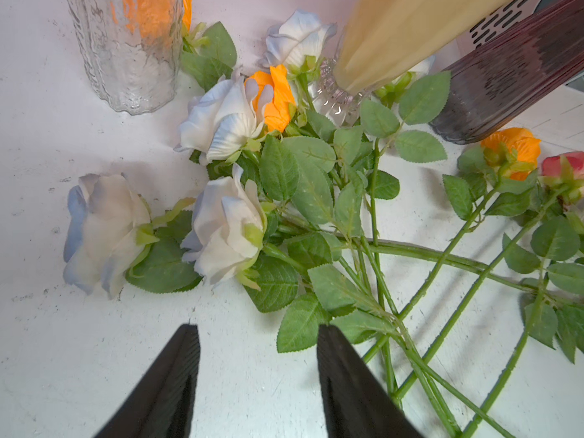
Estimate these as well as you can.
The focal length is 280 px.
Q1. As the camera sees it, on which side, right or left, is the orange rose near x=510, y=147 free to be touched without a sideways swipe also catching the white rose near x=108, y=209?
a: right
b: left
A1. a: right

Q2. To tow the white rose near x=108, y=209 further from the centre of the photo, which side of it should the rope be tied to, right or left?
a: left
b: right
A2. a: left

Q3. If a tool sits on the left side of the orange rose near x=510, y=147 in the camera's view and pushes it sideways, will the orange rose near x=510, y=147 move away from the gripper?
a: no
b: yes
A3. b: yes

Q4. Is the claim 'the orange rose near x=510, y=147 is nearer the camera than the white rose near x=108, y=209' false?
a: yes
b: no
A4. a: yes

